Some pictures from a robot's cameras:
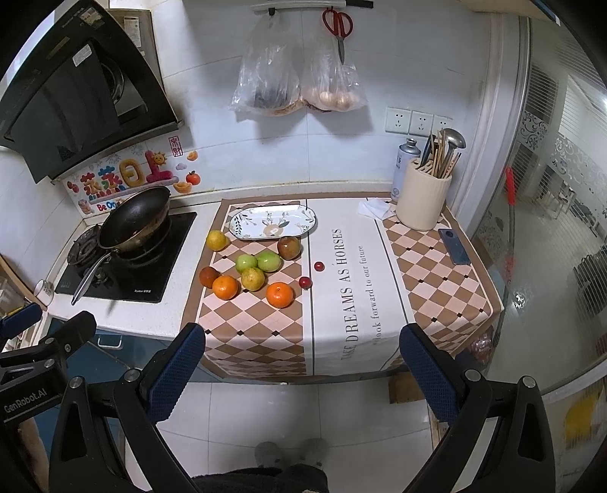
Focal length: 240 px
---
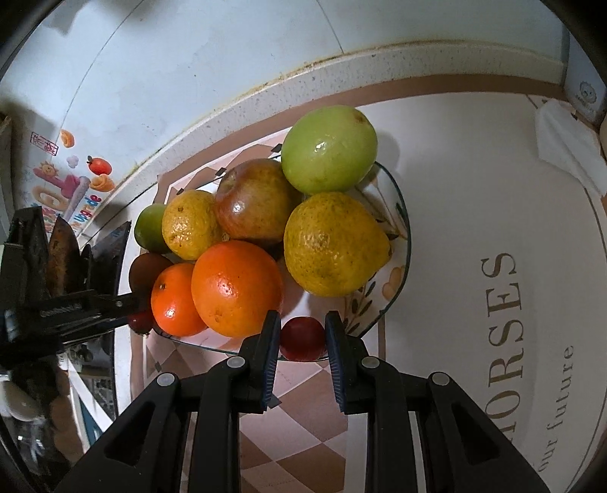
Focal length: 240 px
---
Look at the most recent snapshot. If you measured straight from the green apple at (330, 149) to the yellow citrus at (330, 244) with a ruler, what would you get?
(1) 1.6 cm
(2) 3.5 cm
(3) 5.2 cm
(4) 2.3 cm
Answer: 3
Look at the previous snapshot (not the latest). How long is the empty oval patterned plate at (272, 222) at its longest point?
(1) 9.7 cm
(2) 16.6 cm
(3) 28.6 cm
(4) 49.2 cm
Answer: 3
